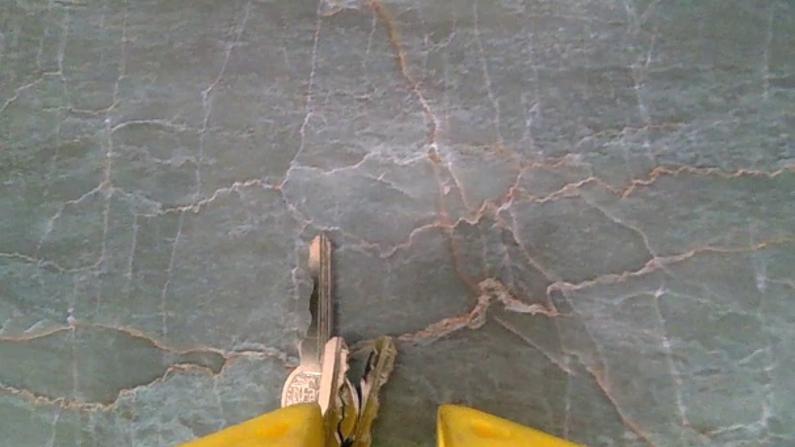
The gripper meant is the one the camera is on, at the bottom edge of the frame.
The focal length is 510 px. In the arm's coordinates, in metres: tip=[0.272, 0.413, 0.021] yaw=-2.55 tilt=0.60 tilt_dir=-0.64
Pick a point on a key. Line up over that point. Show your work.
Key: at (319, 307)
Spot straight below the gripper: (385, 426)
Error right in the picture ≈ -0.013 m
Error up in the picture ≈ 0.022 m
Picture right, in the arm's axes = (cos(yaw), sin(yaw)) = (cos(-2.55), sin(-2.55)) = (-0.830, -0.558)
Picture up, in the arm's axes = (-sin(yaw), cos(yaw)) = (0.558, -0.830)
Move = error right * picture right + error up * picture up = -0.013 * (-0.830, -0.558) + 0.022 * (0.558, -0.830) = (0.023, -0.011) m
New position = tip + move = (0.272, 0.413) + (0.023, -0.011) = (0.295, 0.402) m
Distance to move = sqrt(0.023^2 + (-0.011)^2) = 0.025 m
Lined up to begin with (within 0.02 m)? 0.025 >= 0.02, so no
